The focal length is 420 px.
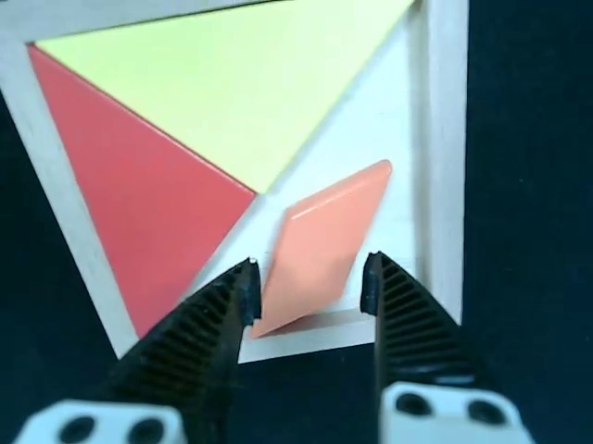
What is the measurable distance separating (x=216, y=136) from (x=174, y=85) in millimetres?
18

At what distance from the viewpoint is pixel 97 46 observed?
113mm

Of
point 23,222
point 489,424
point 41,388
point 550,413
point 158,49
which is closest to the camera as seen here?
point 489,424

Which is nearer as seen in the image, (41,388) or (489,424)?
(489,424)

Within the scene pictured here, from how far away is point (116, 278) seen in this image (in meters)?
0.143

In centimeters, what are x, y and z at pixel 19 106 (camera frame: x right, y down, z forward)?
(-8.1, -3.3, 11.8)

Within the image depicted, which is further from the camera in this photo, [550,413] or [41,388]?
[550,413]

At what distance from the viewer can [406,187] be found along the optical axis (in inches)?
5.46

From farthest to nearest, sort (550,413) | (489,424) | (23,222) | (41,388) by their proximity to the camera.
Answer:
(550,413) → (41,388) → (23,222) → (489,424)

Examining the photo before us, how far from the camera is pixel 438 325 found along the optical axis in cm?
9.7

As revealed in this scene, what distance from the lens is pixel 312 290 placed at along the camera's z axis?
0.496ft

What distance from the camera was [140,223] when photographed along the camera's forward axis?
0.135m

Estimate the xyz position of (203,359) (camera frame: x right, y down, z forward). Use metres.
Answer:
(-0.022, 0.030, 0.090)

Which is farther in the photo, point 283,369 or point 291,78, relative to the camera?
point 283,369

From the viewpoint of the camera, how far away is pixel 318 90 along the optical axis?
0.122 metres

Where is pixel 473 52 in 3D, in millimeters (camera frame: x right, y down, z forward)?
(49, -51, 125)

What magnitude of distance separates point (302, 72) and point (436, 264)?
81 millimetres

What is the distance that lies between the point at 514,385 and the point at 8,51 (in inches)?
8.48

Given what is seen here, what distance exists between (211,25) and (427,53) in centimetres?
6.2

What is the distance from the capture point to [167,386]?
0.083 metres

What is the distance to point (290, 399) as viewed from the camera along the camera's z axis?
17.4 centimetres

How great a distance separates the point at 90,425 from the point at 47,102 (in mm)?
91
